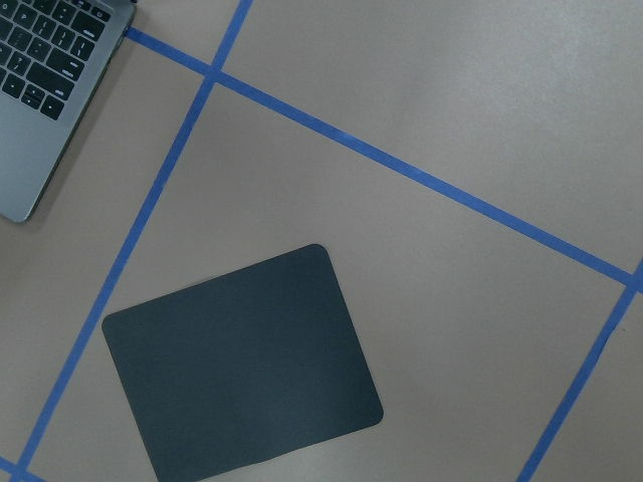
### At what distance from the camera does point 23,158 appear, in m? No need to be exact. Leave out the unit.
0.40

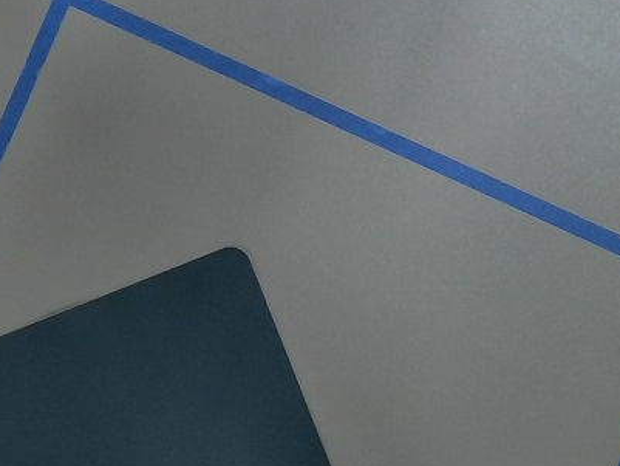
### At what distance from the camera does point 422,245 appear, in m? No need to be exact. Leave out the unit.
0.39

